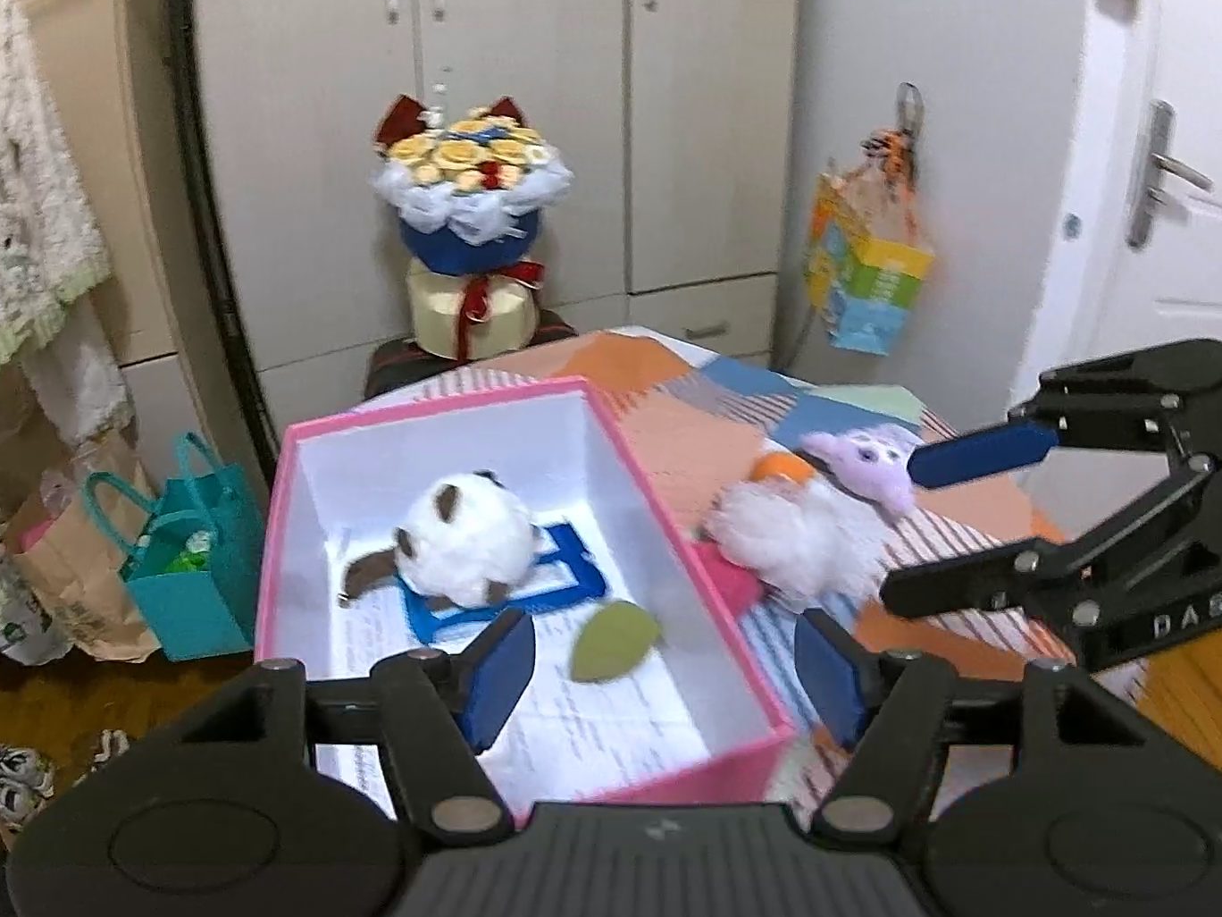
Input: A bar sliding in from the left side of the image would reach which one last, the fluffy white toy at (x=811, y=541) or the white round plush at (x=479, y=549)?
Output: the fluffy white toy
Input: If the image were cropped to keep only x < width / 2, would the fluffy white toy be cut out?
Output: yes
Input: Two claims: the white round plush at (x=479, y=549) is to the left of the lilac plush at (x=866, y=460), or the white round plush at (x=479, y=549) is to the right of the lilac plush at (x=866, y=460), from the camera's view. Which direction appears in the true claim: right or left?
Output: left
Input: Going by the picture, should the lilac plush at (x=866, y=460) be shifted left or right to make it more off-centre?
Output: right
